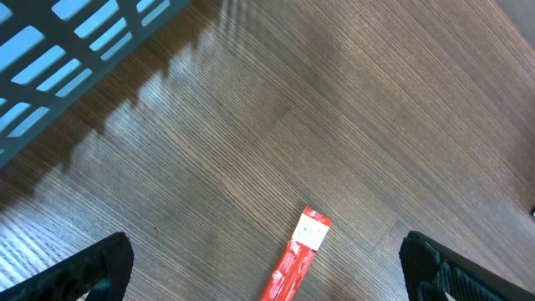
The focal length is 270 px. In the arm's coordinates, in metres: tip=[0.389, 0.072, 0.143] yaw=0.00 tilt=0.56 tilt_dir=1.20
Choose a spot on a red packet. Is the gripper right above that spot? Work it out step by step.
Red packet: pixel (313, 227)
Spot straight below the gripper: (228, 198)
Offset right in the picture ≈ 0.080 m
Offset up in the picture ≈ -0.028 m
Picture right, in the arm's axes = (cos(yaw), sin(yaw)) = (cos(0.00), sin(0.00)) = (1.000, 0.000)
Picture up, in the arm's axes = (-sin(yaw), cos(yaw)) = (0.000, 1.000)
Move = offset right · picture right + offset up · picture up = 0.080 · (1.000, 0.000) + (-0.028) · (0.000, 1.000) = (0.080, -0.028) m
Goal = tip + move = (0.389, 0.072) + (0.080, -0.028) = (0.469, 0.044) m
Length of the move = √(0.080² + (-0.028)²) = 0.085 m
Lined up (within 0.02 m)? 0.085 ≥ 0.02, so no
